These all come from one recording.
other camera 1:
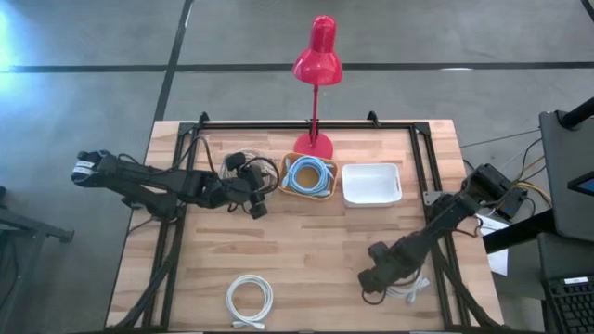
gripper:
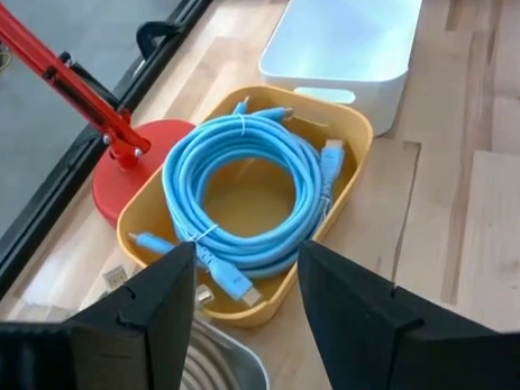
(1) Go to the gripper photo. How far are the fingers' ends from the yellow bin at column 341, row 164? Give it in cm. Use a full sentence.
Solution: The straight-line distance between the gripper tips and the yellow bin at column 341, row 164 is 24.0 cm.
